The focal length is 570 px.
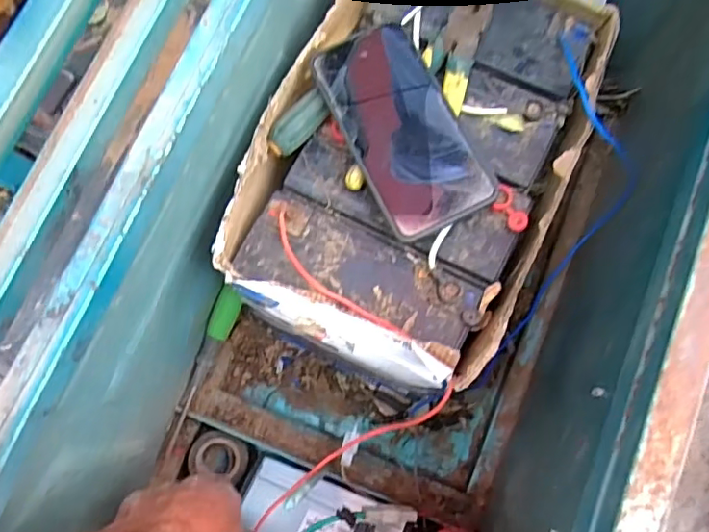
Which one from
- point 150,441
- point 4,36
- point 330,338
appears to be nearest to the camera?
point 4,36

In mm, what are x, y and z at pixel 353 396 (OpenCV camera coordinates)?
(-1, 126, 555)

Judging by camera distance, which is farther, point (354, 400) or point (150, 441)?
point (354, 400)

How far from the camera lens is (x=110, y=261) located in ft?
0.96

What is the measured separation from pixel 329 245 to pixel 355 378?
7.01 inches

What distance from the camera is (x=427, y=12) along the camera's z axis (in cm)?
45.0

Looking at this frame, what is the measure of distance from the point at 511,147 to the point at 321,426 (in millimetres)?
318

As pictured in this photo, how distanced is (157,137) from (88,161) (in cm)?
3.7

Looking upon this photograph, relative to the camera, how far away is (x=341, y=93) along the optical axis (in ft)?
1.35

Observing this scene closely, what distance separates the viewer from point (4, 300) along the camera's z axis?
27.3 cm

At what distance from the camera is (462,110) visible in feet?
1.42

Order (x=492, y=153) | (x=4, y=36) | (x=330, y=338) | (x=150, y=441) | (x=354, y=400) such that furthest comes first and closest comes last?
(x=354, y=400) > (x=150, y=441) > (x=492, y=153) > (x=330, y=338) > (x=4, y=36)

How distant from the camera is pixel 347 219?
425 mm

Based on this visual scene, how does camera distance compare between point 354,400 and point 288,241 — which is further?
point 354,400

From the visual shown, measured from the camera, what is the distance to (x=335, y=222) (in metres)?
0.42

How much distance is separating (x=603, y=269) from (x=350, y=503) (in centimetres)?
28.8

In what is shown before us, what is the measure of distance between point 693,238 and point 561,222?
326mm

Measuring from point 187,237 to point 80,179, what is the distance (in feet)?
0.42

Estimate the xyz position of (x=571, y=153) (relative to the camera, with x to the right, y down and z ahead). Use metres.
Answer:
(0.153, -0.079, 0.404)

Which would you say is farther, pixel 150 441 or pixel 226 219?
pixel 150 441

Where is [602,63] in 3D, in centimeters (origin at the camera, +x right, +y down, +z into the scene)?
(18.0, -14.7, 41.7)

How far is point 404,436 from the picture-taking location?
21.85 inches

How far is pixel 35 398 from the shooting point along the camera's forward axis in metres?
0.28
